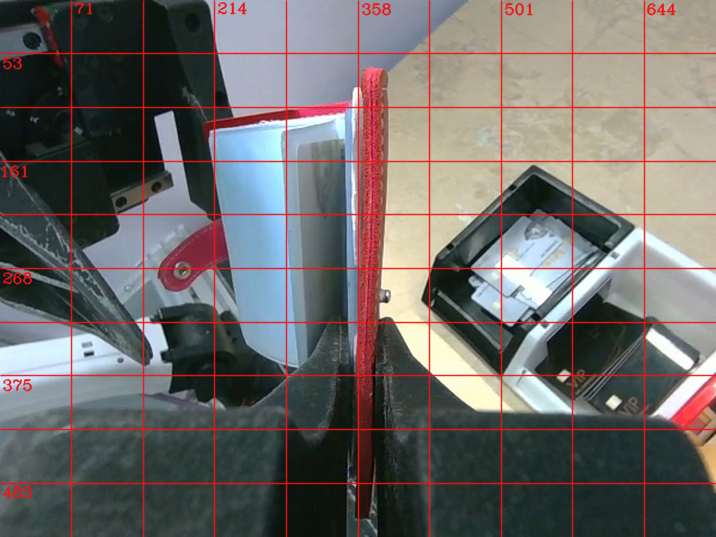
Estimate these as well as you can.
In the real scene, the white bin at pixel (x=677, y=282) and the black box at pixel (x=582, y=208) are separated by 10.5 cm, point to point.
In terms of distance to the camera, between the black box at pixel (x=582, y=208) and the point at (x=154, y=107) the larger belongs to the black box at pixel (x=582, y=208).
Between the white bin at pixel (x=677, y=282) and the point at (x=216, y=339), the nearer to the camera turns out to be the white bin at pixel (x=677, y=282).
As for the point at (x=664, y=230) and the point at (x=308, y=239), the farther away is the point at (x=664, y=230).
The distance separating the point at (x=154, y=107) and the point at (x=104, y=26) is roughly 3.8 cm.
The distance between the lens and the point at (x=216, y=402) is 53.7 cm.
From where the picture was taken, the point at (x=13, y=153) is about 18.8 cm away.
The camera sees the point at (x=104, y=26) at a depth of 18.5 cm.
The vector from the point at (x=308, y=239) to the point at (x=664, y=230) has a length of 46.2 cm.
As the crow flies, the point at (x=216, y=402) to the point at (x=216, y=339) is 9.9 cm.
